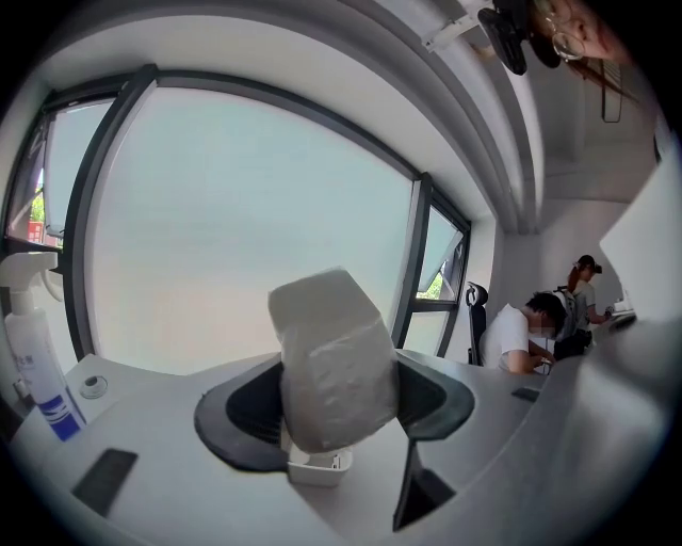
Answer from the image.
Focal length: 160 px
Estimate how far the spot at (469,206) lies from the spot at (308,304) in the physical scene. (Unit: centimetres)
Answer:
153.9
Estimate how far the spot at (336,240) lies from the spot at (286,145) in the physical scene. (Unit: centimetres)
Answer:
48.3
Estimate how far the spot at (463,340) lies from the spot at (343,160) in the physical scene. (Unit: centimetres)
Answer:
159.2
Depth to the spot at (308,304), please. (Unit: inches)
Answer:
3.7
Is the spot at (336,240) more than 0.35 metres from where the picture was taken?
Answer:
yes
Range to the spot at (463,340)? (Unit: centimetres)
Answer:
111.5
